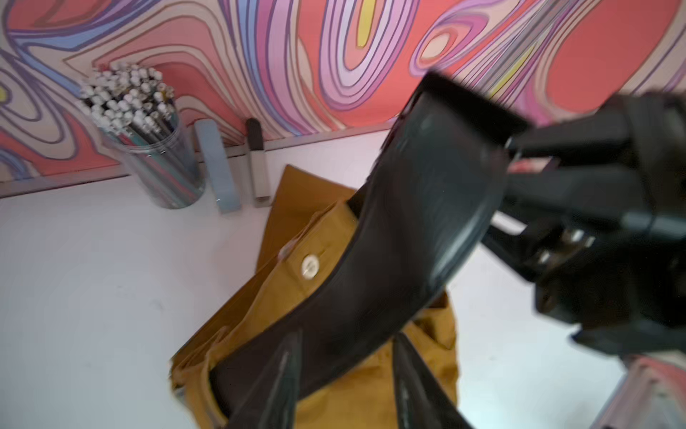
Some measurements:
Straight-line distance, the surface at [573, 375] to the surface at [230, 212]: 741 mm.
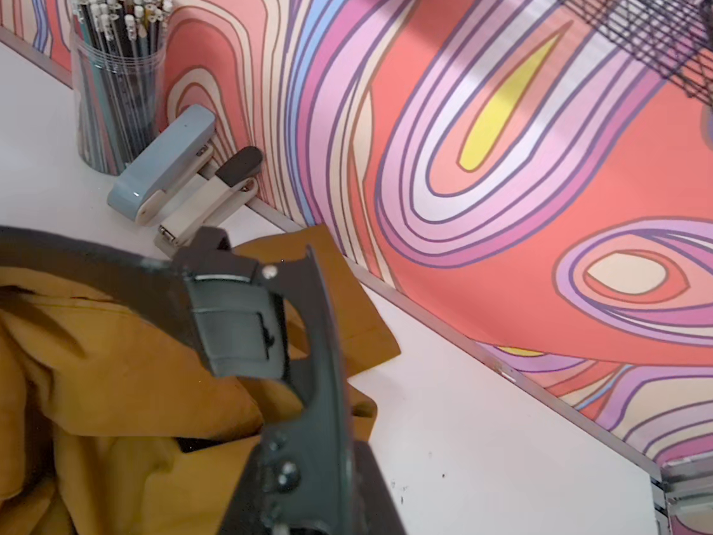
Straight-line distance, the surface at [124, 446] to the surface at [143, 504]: 36 mm.
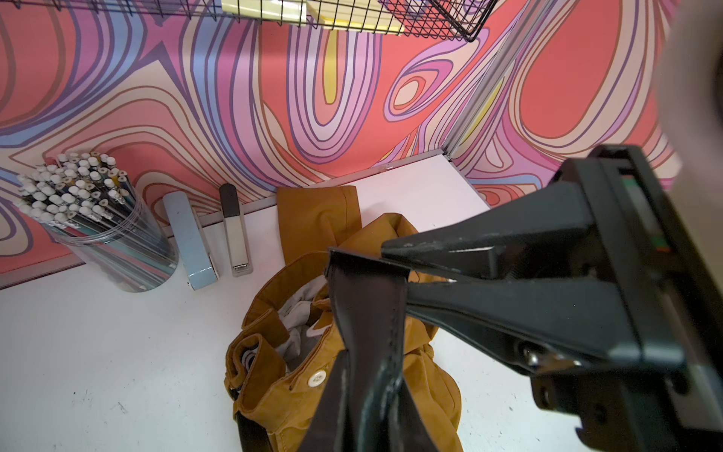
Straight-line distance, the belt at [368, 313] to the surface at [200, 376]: 383 mm.
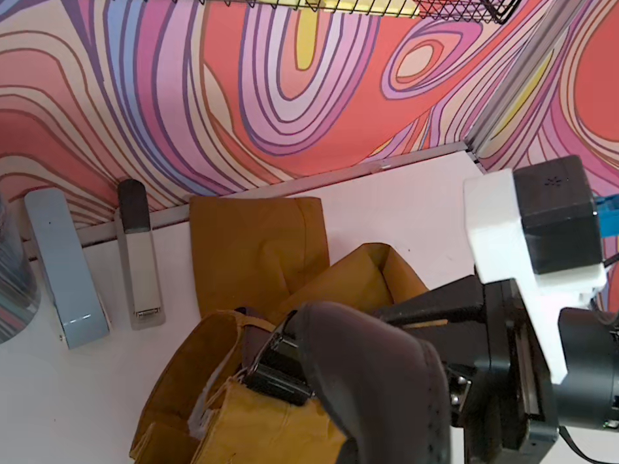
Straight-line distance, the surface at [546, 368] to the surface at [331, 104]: 503 mm.
